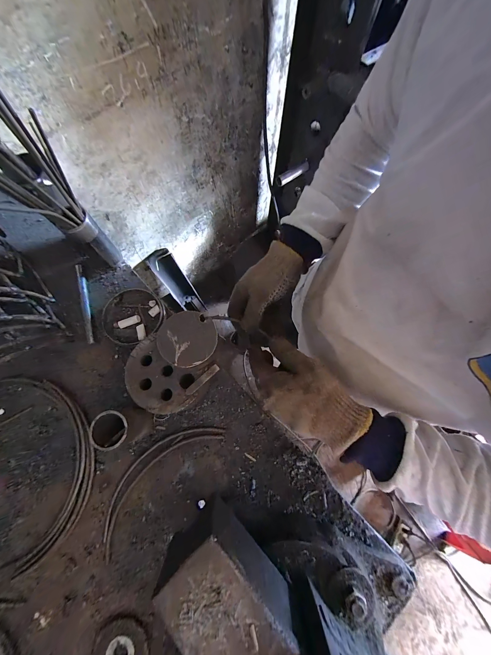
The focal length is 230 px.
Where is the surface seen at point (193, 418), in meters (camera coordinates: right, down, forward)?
(-0.075, 0.130, 0.335)

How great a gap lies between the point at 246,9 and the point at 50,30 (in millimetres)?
451

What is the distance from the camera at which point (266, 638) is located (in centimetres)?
16.6

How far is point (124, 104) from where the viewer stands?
533 mm

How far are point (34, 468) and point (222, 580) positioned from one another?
300 millimetres

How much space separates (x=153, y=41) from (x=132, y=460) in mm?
798

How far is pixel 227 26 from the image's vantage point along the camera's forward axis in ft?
1.834

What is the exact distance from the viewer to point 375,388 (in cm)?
27.6

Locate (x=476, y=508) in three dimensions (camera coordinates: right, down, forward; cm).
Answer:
(20.2, 15.8, 20.6)

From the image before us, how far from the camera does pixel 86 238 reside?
0.322 meters

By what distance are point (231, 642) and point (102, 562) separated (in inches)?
8.43

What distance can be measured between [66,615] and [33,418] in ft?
0.762

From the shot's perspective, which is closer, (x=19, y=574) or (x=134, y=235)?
(x=19, y=574)

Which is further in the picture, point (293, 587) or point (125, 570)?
point (125, 570)

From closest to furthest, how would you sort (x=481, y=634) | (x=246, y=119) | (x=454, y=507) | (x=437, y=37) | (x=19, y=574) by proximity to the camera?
(x=437, y=37)
(x=454, y=507)
(x=19, y=574)
(x=246, y=119)
(x=481, y=634)

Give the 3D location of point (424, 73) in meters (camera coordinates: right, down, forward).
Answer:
(0.122, -0.172, 0.159)

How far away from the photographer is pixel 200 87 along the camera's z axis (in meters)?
0.616

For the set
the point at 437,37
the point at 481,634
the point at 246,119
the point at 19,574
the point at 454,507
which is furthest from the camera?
the point at 481,634

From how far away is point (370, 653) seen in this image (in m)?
0.211

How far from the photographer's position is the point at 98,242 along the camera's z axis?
34.6 centimetres

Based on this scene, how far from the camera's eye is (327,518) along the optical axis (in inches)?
11.52

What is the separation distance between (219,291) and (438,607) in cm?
172.1

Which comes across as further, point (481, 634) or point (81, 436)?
point (481, 634)
